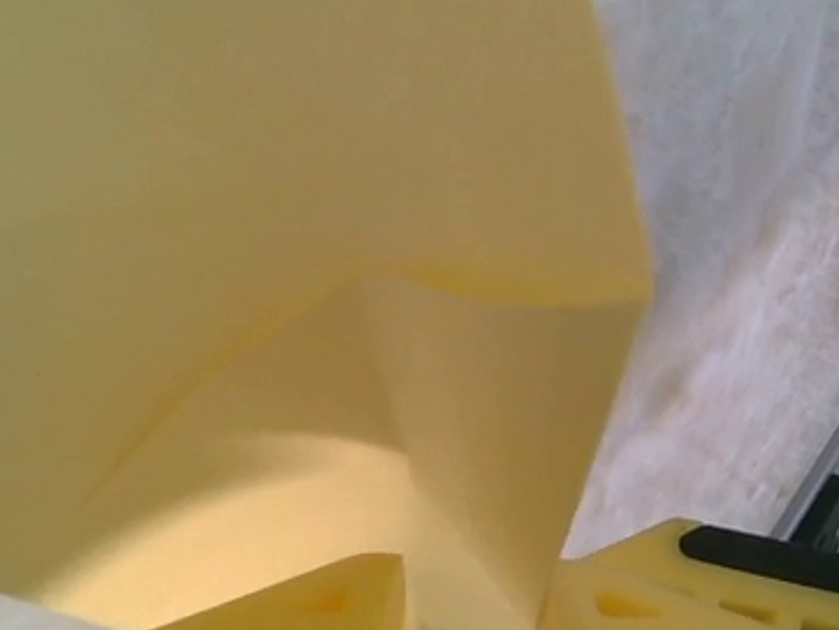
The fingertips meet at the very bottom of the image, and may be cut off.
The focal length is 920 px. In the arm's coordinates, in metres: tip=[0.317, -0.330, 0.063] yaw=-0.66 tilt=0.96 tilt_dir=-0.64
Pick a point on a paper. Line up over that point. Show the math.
Paper: at (195, 260)
Spot straight below the gripper: (206, 457)
Offset right in the image ≈ 0.005 m
Offset up in the image ≈ 0.025 m
Image right, in the arm's axes = (cos(yaw), sin(yaw)) = (cos(-0.66), sin(-0.66)) = (0.790, -0.613)
Image up, in the arm's axes = (-sin(yaw), cos(yaw)) = (0.613, 0.790)
Move = offset right · image right + offset up · image up = 0.005 · (0.790, -0.613) + 0.025 · (0.613, 0.790) = (0.019, 0.017) m
New position = tip + move = (0.317, -0.330) + (0.019, 0.017) = (0.336, -0.313) m
Length of the move = √(0.019² + 0.017²) = 0.025 m
Already lined up (within 0.02 m)? 0.025 ≥ 0.02, so no
